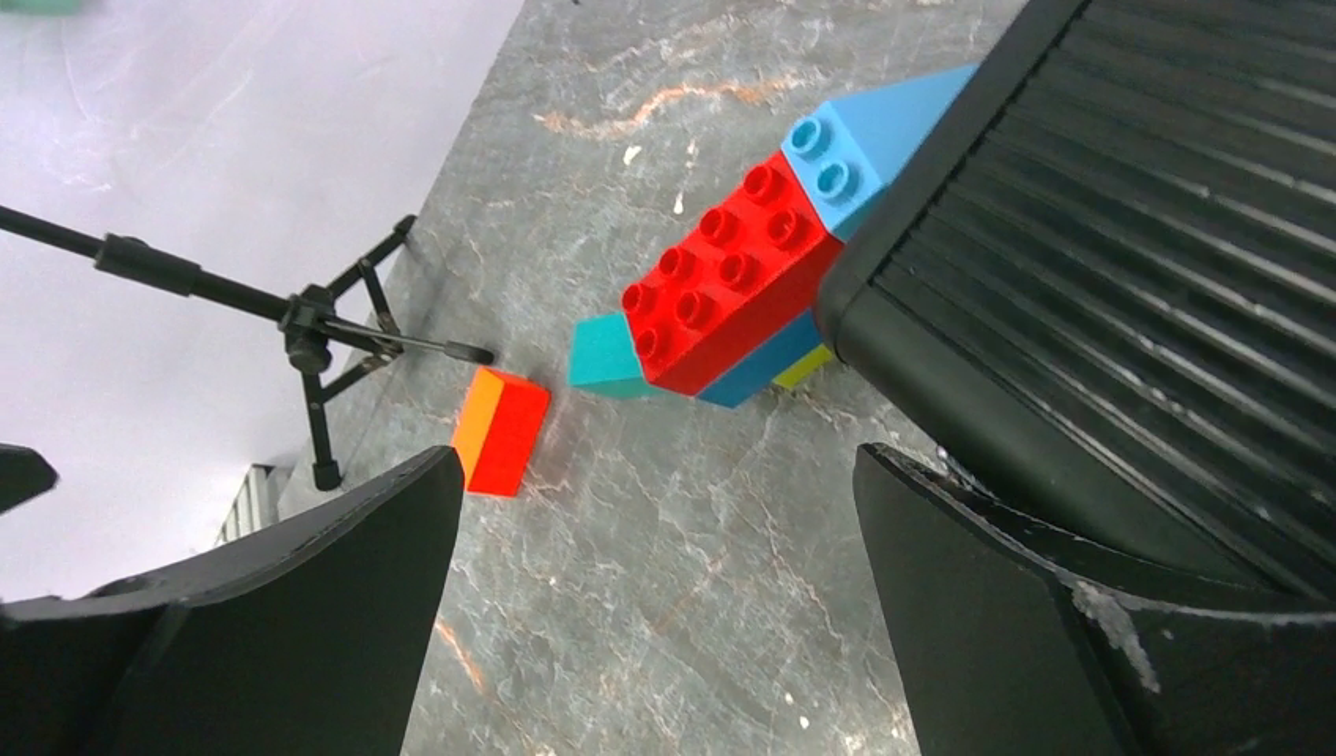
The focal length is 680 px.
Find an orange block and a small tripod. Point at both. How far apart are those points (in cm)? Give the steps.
Orange block: pixel (508, 402), depth ≈ 28.9 cm
Small tripod: pixel (312, 326), depth ≈ 37.0 cm
Offset in the image plane ≈ 13.2 cm
Depth offset = 37.0 - 28.9 = 8.1 cm
Distance = √(offset in the image plane² + depth offset²) = √(13.2² + 8.1²) = 15.5 cm
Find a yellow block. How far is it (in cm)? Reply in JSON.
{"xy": [809, 369], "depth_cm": 20.6}
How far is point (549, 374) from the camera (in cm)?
30.6
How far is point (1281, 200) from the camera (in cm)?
8.6
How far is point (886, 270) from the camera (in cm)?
12.3
